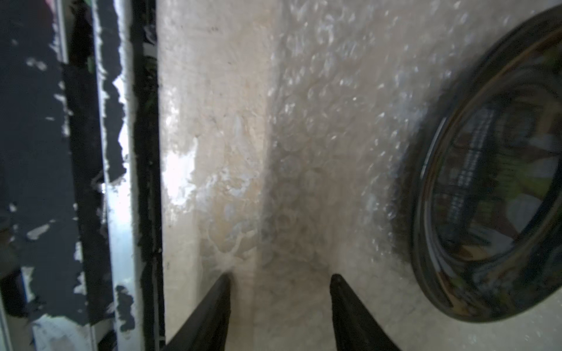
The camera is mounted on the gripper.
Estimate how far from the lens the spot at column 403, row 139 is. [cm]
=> 9.8cm
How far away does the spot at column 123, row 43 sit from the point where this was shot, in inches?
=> 2.7in
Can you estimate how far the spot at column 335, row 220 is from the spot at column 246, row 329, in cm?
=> 7.3cm
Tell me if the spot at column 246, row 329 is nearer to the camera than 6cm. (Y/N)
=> N
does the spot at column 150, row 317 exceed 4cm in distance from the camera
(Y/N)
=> Y
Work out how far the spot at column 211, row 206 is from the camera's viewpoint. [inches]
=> 3.4in
